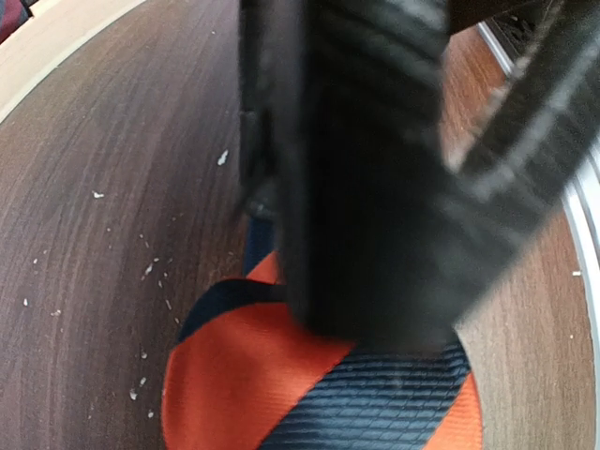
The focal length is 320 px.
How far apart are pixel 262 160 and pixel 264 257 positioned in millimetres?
50

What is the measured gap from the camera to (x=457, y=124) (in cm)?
15.7

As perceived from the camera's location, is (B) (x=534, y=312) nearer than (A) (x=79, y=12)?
Yes

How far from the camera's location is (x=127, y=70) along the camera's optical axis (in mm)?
183

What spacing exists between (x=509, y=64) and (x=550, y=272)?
17.5 centimetres

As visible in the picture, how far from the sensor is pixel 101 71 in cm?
18.6

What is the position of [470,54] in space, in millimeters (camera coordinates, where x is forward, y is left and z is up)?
(194, -125, 138)

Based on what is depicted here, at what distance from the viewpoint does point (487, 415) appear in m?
0.093

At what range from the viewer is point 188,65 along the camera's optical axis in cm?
18.0

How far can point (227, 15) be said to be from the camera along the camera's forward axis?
0.701 feet

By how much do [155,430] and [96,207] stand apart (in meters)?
0.106

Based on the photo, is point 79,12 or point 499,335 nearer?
point 499,335

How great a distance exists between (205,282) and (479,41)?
274 mm

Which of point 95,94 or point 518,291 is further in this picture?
point 95,94

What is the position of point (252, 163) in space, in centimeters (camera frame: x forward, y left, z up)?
(7.4, 1.3, 1.7)

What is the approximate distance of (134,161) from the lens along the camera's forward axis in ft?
0.473

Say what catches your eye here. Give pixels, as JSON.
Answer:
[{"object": "tie", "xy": [234, 384]}]

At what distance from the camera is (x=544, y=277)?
117 millimetres
